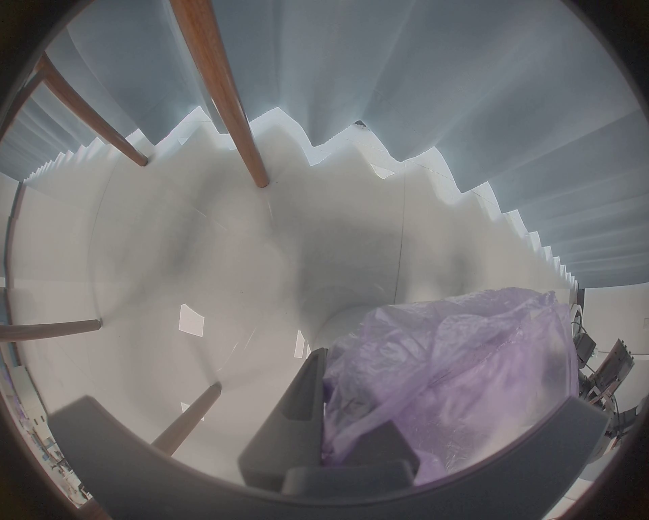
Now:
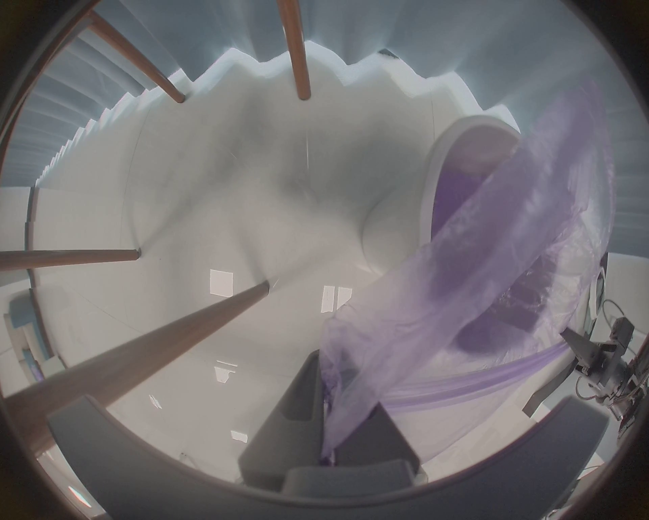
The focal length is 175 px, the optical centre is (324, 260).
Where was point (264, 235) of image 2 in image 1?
[214, 341]
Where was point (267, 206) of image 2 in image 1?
[217, 313]
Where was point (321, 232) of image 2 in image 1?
[271, 345]
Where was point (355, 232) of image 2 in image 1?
[306, 346]
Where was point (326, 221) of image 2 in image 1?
[276, 334]
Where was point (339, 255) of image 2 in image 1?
[289, 367]
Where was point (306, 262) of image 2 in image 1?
[256, 371]
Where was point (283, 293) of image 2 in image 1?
[234, 395]
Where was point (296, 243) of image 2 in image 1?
[245, 353]
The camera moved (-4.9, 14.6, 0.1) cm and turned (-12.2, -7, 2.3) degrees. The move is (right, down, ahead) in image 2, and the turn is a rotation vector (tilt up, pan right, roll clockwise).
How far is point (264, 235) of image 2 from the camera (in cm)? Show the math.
Match in image 1: (214, 341)
Lens distortion: too large to triangulate
Estimated depth: about 33.0 cm
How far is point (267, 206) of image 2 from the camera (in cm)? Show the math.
Match in image 1: (217, 313)
Lens distortion: too large to triangulate
Estimated depth: about 32.4 cm
